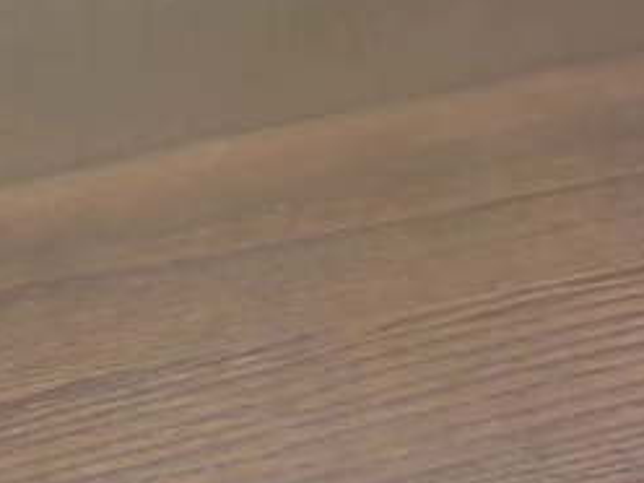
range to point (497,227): 0.48 m
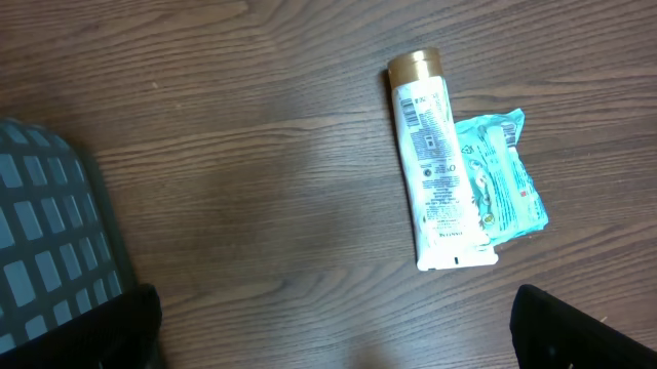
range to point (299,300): 0.35 m
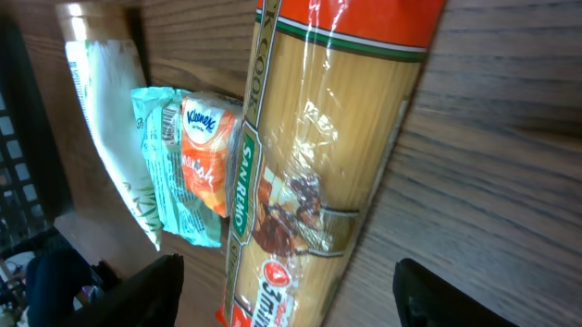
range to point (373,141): 0.13 m
